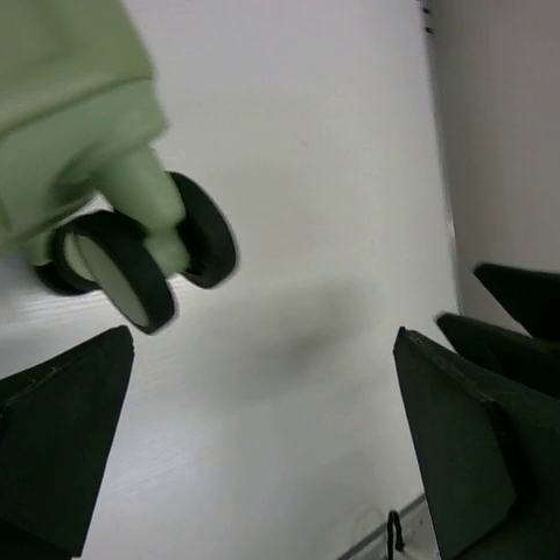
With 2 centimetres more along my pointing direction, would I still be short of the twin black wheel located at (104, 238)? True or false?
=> true
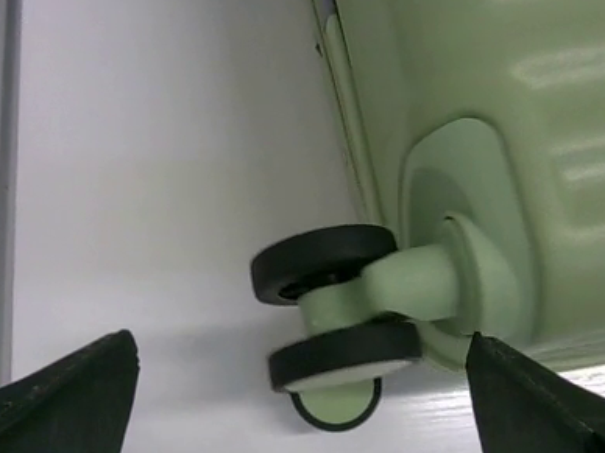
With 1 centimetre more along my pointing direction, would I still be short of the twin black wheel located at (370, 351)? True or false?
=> true
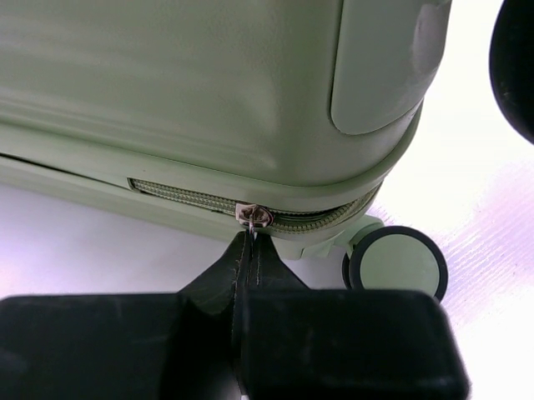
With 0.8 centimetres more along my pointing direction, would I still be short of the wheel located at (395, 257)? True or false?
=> true
